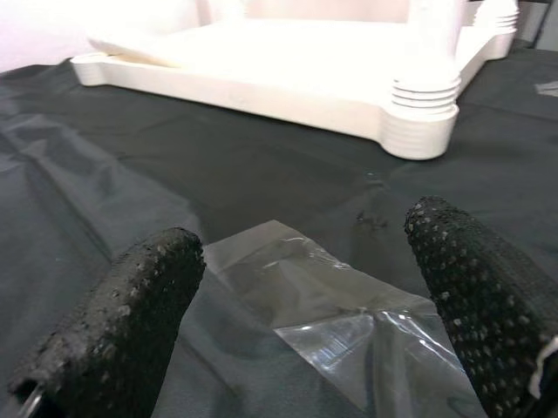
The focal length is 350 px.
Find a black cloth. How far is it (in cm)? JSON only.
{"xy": [107, 165], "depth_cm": 34.8}
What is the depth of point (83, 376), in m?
0.055
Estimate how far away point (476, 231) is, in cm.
7.8
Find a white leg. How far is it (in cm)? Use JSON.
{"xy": [421, 111], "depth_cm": 27.6}
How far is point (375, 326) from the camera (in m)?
0.169
